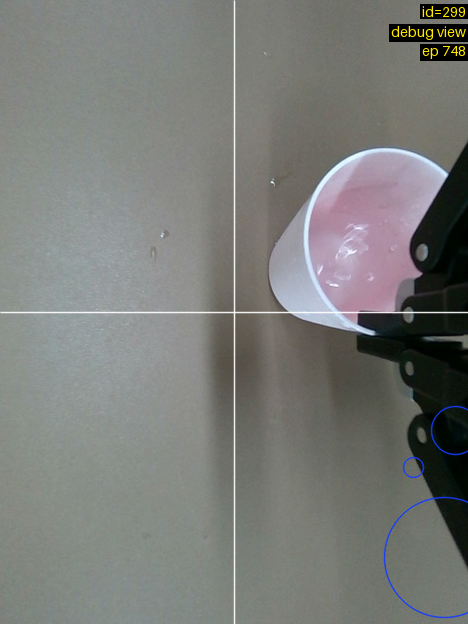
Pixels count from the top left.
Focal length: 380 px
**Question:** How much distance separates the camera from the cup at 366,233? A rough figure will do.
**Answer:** 208 millimetres.

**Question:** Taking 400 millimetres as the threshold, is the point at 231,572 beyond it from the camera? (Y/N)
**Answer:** N.

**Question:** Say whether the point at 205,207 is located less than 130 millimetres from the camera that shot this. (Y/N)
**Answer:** N.

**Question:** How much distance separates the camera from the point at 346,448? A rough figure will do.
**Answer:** 226 millimetres.

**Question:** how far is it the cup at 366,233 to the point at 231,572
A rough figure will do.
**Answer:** 203 millimetres.

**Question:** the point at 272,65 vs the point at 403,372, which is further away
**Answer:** The point at 272,65.

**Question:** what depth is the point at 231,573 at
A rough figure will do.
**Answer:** 209 millimetres.

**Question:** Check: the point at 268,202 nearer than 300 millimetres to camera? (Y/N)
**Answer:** Y.

